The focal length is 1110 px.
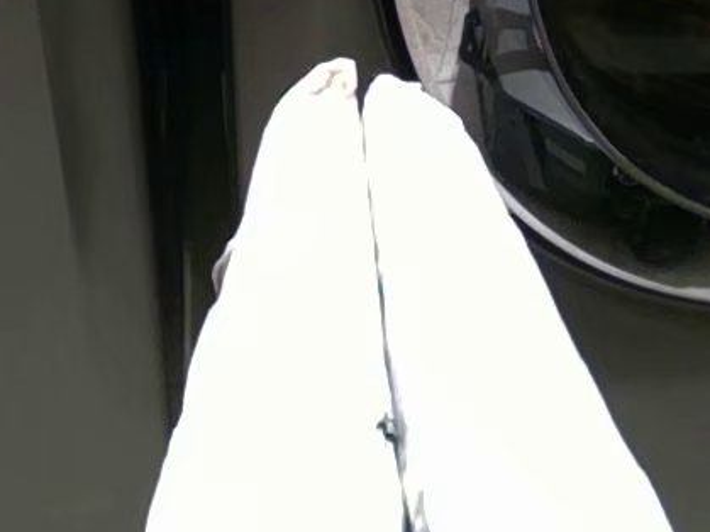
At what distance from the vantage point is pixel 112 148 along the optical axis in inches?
24.32

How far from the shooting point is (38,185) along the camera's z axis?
604 mm

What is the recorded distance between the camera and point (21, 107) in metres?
0.570

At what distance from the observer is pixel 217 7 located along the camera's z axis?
0.582m

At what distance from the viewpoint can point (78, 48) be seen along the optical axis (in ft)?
1.857

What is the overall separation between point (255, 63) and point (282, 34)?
0.027 metres

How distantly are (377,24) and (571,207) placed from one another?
0.516 ft

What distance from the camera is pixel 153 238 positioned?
682 mm

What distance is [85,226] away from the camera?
63.5cm

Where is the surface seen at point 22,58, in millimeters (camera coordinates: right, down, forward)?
(-170, -107, 553)

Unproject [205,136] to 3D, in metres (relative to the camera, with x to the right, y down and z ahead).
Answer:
(-0.089, -0.078, 0.651)

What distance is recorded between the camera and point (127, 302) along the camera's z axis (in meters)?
0.691

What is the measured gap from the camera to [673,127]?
61.4 centimetres

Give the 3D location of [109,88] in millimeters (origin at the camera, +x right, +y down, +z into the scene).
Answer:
(-134, -97, 593)
